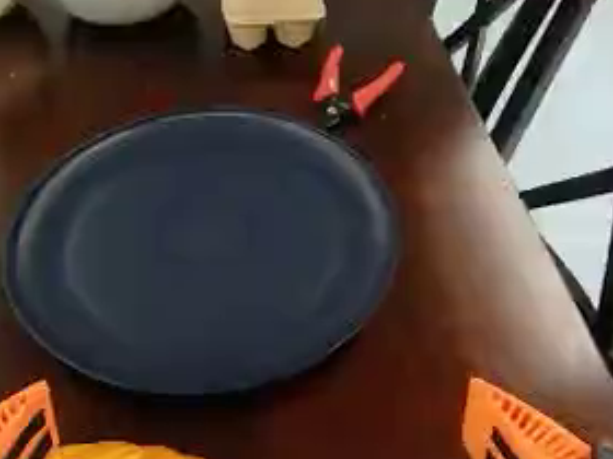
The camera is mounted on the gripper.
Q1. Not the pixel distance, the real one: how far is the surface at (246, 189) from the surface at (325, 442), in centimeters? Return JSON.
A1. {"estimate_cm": 20.5}

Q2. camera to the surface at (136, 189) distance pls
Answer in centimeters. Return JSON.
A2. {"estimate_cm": 39.3}

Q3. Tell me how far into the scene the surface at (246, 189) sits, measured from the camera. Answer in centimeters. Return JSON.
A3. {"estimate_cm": 40.2}

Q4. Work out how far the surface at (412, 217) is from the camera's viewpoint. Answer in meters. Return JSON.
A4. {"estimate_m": 0.393}

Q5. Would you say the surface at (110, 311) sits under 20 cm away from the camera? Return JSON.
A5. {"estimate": false}

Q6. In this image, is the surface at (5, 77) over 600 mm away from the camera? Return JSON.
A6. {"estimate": false}

